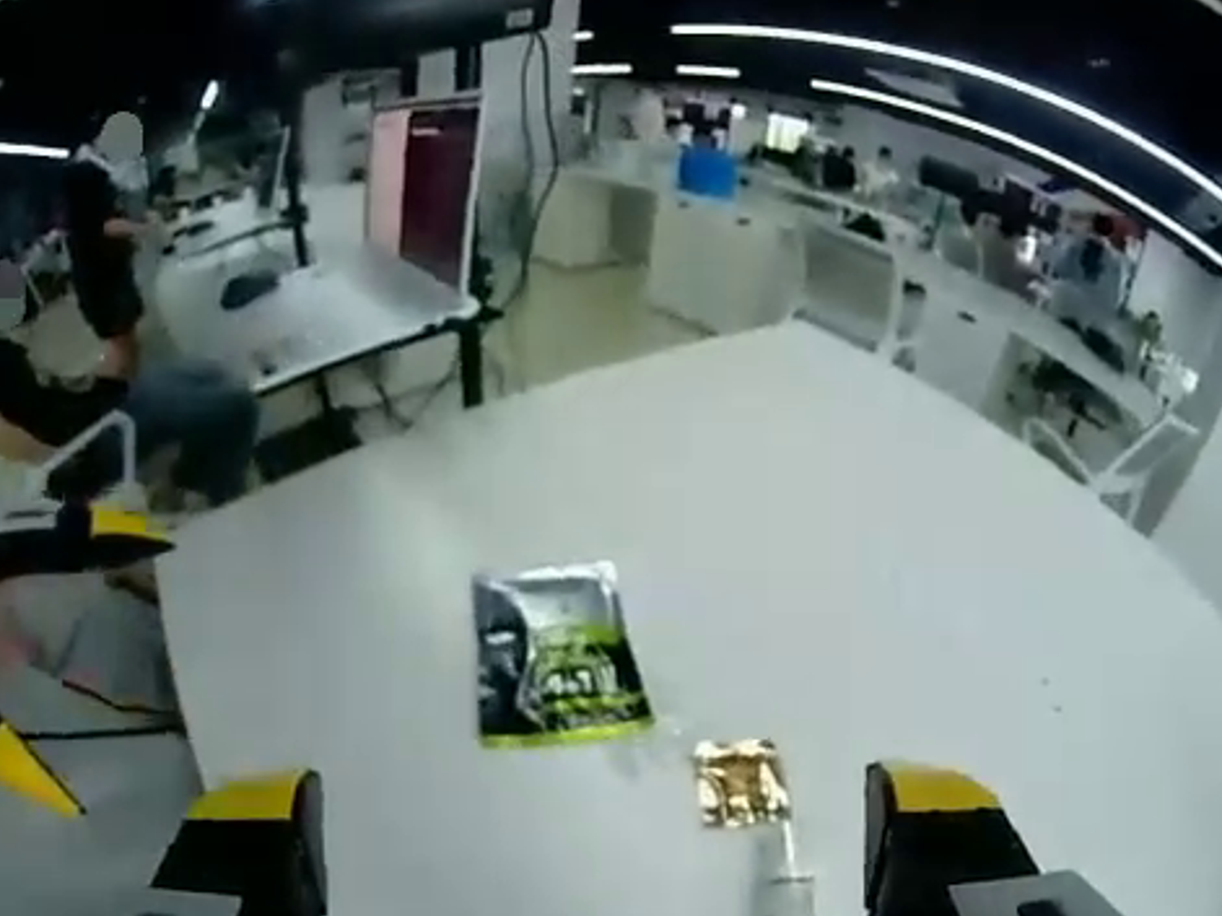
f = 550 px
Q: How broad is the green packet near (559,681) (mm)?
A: 114 millimeters
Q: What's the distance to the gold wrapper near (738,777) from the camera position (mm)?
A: 336 millimeters
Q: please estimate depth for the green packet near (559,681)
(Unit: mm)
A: 383 millimeters
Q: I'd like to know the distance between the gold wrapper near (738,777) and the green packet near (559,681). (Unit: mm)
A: 143 millimeters
